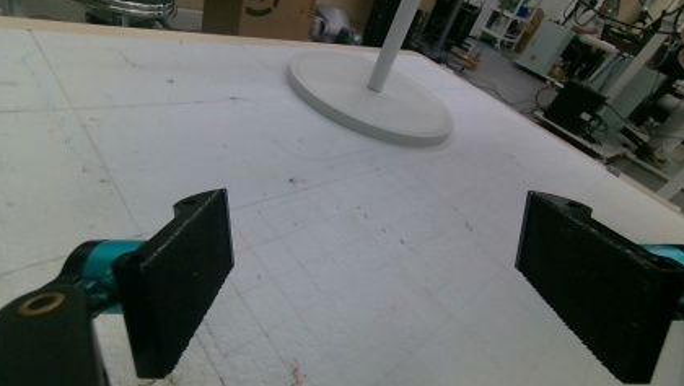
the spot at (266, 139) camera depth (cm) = 29.0
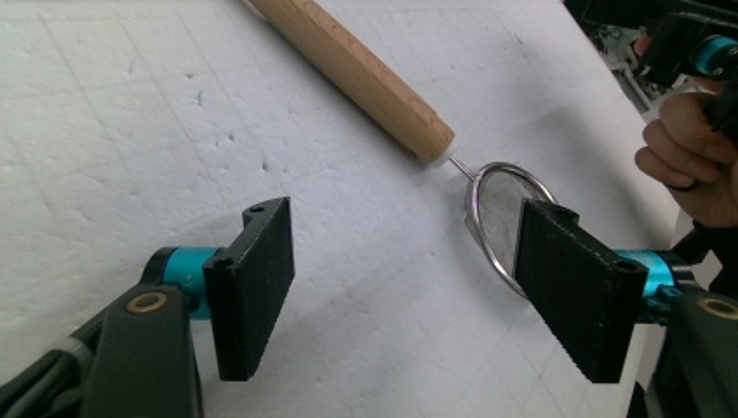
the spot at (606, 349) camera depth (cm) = 7.0
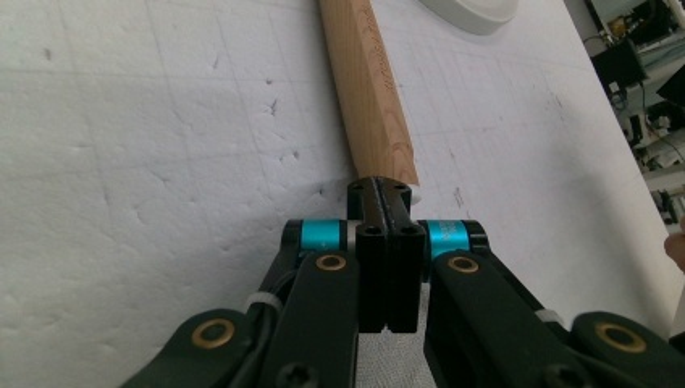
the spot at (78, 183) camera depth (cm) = 7.5
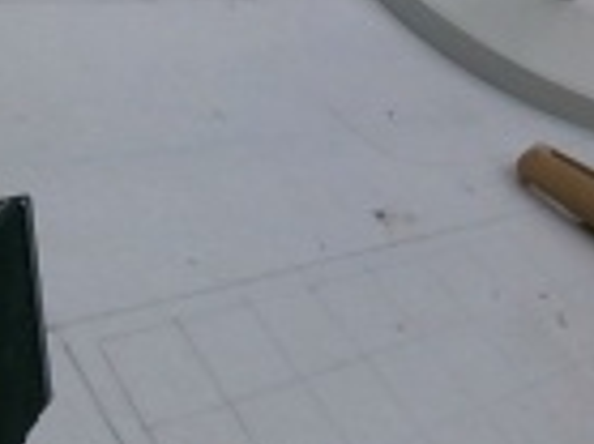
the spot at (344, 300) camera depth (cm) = 23.9
